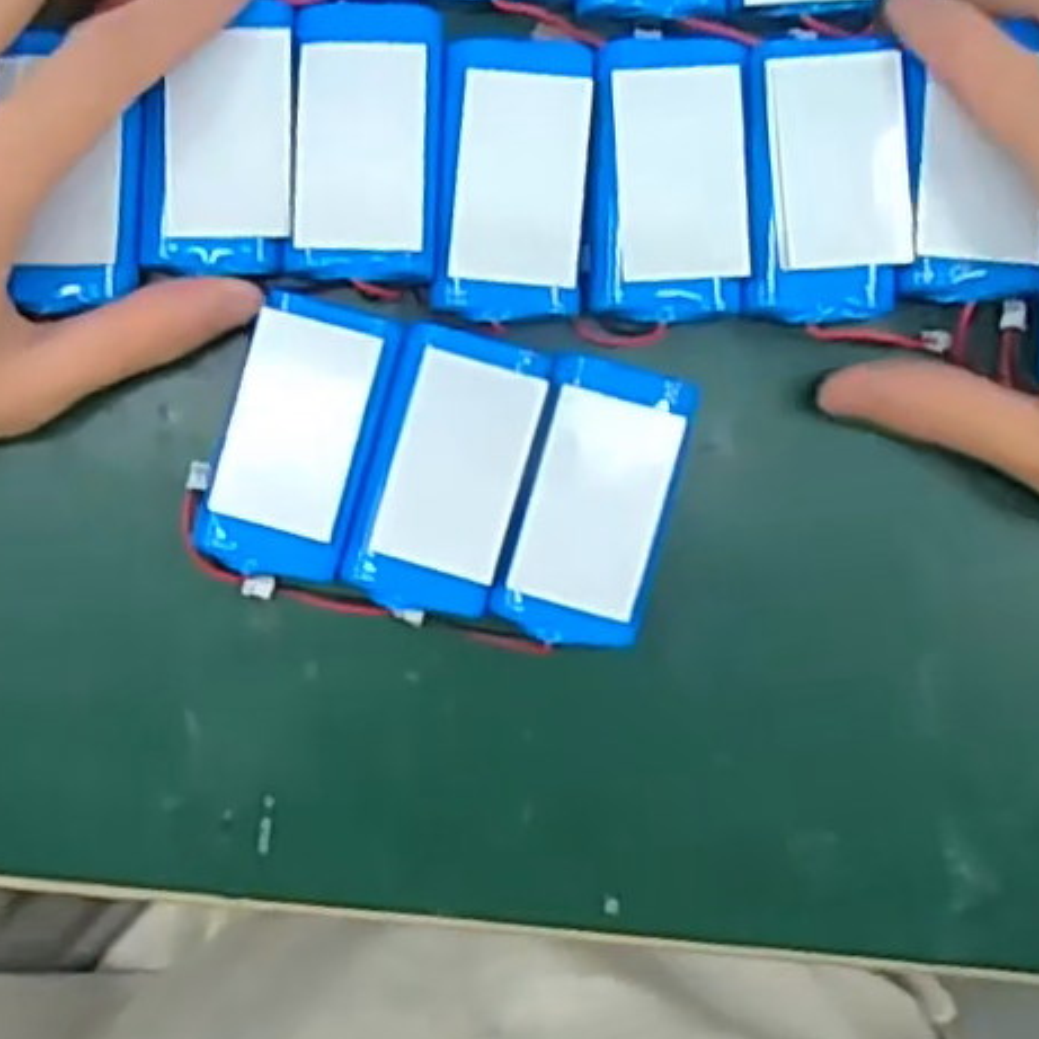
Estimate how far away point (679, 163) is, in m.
0.317
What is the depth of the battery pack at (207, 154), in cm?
32.2
